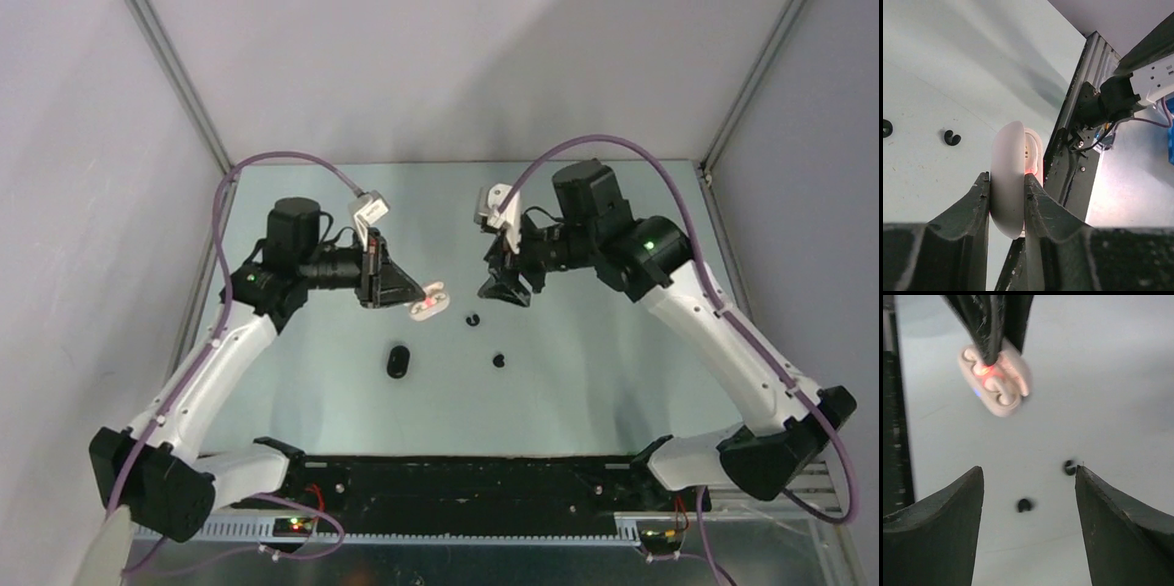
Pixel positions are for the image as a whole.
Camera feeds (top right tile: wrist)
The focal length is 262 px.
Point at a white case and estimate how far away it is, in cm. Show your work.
Pixel: (1008, 182)
Edge pixels: (1014, 239), (1017, 121)
Span in the image = √((1017 − 1014)² + (239 − 121)²) = 118 px
True span ≈ 6.4 cm
Depth = focal length × true span / span in the image = 262 × 6.4 / 118 = 14.2 cm
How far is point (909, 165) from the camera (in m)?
0.38
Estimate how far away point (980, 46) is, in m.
0.52
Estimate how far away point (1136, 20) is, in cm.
70.1
